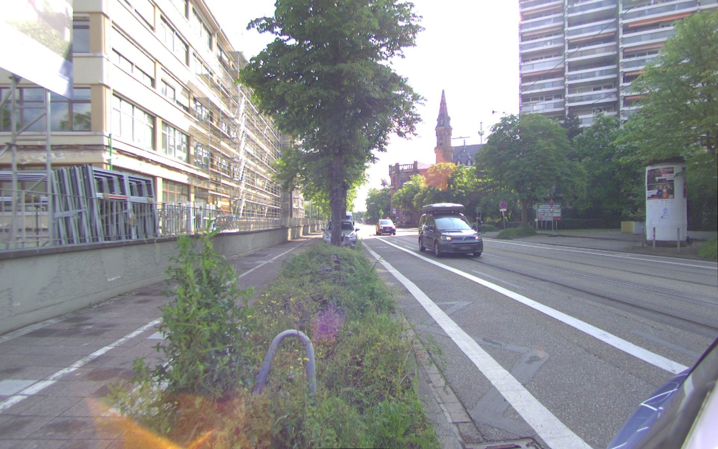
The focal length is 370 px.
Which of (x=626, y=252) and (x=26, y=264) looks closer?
(x=26, y=264)

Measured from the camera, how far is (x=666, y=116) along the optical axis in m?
17.4

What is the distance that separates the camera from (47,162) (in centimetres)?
2028

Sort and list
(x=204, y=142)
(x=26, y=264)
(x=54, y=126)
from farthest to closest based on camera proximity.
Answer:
(x=204, y=142) → (x=54, y=126) → (x=26, y=264)

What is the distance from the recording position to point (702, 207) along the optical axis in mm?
21414

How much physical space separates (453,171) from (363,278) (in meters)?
54.2

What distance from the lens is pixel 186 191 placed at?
32076mm

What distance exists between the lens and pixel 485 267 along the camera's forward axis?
37.5 feet

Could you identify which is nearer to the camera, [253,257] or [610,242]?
[253,257]

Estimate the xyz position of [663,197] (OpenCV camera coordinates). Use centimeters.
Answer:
(1488, -105, 1786)

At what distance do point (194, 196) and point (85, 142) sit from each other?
11922mm

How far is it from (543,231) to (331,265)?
33444mm

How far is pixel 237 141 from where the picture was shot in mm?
41373

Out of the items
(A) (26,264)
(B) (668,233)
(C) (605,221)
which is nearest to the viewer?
(A) (26,264)

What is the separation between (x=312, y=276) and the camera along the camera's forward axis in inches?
262

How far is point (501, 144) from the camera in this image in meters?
32.8

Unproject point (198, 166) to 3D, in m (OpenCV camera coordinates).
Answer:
(-16.04, -5.35, 38.27)

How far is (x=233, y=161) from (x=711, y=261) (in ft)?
142

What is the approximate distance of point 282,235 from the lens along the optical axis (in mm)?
25710

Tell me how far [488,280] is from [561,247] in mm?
13608

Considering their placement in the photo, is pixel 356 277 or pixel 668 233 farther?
pixel 668 233

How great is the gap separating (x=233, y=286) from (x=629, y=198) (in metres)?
41.6

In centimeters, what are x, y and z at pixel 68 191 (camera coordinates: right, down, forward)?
(-601, -58, 780)
